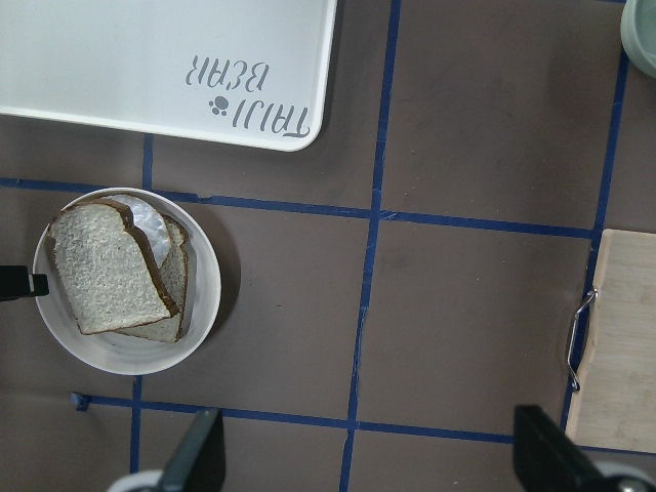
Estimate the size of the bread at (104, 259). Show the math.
True span ≈ 13.4 cm
Edges: (81, 203), (132, 326)
Span in pixels = sqrt((132 - 81)^2 + (326 - 203)^2) = 133 px
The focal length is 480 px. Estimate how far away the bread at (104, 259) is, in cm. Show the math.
Distance = focal length * true span / span in pixels = 480 * 13.4 / 133 = 48.4 cm
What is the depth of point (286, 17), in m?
0.482
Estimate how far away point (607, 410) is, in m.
0.517
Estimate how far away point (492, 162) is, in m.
0.497
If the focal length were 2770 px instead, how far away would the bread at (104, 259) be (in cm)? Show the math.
Distance = focal length * true span / span in pixels = 2770 * 13.4 / 133 = 279.1 cm
